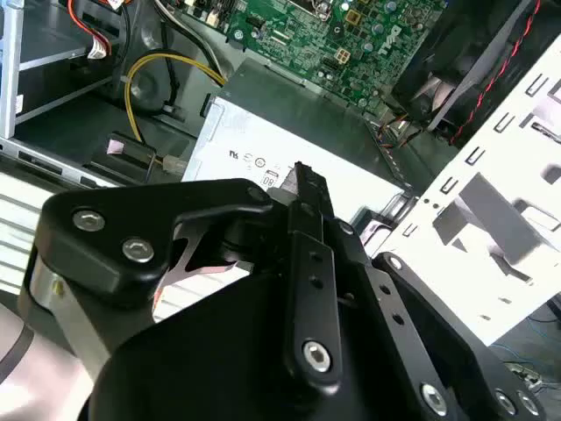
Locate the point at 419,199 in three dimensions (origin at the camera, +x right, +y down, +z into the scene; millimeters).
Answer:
(88, -5, 218)

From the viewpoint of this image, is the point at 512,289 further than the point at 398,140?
Yes

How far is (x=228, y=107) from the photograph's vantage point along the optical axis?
0.664ft

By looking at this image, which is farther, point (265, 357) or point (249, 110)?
point (249, 110)

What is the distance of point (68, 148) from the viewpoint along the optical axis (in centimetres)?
25.4

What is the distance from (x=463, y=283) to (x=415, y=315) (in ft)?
1.41

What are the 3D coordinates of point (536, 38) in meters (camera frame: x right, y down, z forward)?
(0.128, -0.084, 0.171)

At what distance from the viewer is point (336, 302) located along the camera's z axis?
82 mm

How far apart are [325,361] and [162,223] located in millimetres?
50

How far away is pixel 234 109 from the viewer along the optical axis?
0.665 feet

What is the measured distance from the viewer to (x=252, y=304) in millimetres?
80

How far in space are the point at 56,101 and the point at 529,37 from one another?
304 millimetres

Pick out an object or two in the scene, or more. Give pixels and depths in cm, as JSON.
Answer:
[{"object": "power supply", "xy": [290, 104], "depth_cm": 26.3}]

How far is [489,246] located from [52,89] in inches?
19.06

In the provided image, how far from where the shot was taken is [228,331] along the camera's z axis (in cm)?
7.1

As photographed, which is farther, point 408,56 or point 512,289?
point 512,289

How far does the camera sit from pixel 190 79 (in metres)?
0.34

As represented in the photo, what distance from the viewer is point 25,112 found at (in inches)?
8.89
